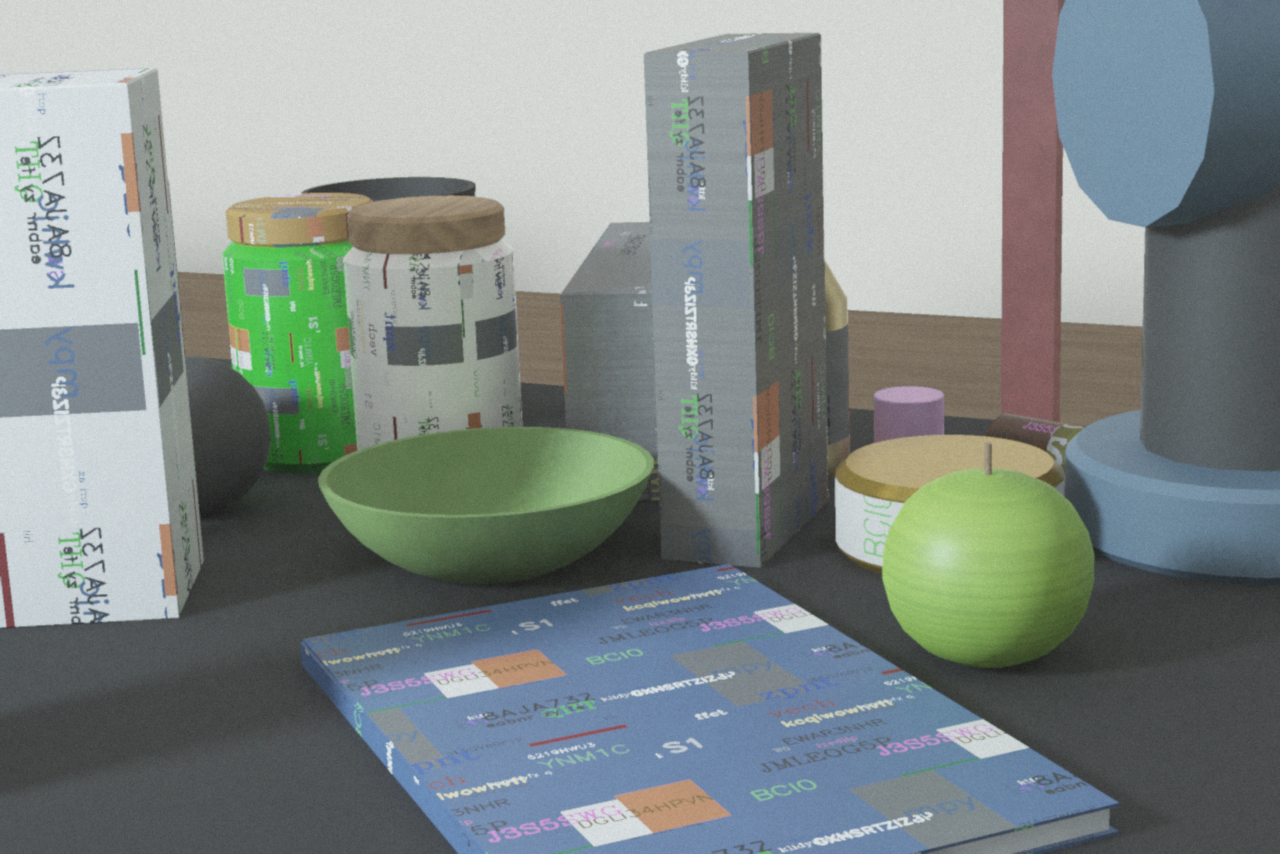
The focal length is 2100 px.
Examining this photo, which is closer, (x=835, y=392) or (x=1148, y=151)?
(x=1148, y=151)

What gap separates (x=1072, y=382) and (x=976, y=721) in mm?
4200

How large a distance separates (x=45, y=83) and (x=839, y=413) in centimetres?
35.7

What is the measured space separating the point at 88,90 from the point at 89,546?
160mm

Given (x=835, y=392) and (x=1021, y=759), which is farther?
(x=835, y=392)

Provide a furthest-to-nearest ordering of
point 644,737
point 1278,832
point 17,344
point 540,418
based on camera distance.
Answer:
point 540,418, point 17,344, point 644,737, point 1278,832

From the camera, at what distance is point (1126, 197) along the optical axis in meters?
0.751

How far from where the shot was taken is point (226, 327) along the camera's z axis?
18.669 feet

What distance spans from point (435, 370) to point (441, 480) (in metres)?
0.046

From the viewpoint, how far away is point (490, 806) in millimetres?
564

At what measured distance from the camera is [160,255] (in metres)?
0.751

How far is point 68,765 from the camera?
625 mm

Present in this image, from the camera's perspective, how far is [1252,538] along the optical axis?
735mm

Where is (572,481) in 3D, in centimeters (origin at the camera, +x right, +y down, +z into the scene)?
(-2.7, 2.2, 83.7)

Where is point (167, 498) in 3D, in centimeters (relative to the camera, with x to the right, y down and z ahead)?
(-16.7, 2.5, 73.9)

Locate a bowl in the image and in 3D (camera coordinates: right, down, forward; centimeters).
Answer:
(487, 487), at (-6.1, 2.4, 84.5)

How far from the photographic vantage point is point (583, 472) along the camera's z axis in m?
0.836

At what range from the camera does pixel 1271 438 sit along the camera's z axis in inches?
29.63
